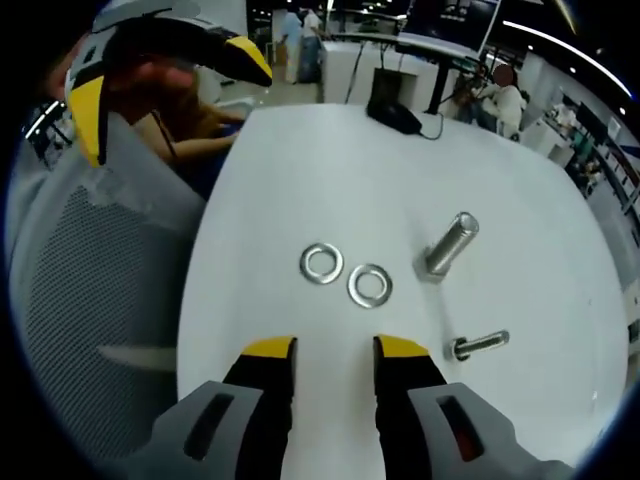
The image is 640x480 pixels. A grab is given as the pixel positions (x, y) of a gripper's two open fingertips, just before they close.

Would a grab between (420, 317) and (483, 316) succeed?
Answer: No

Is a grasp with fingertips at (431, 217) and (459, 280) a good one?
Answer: Yes

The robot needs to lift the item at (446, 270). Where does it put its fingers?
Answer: [[431, 238], [467, 251]]

